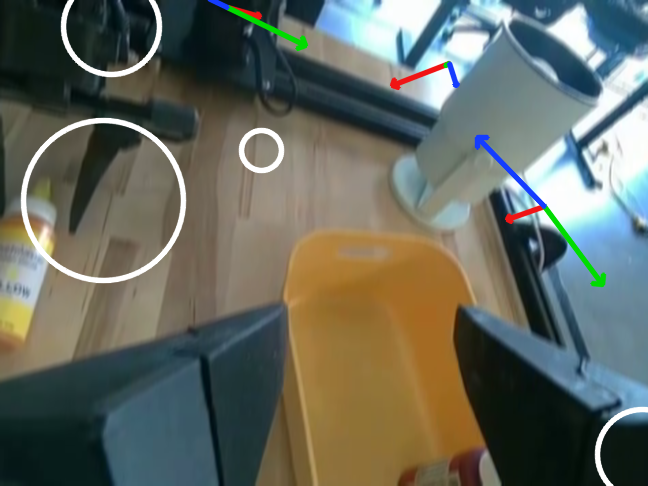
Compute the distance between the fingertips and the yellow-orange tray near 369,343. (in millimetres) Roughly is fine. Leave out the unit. 260
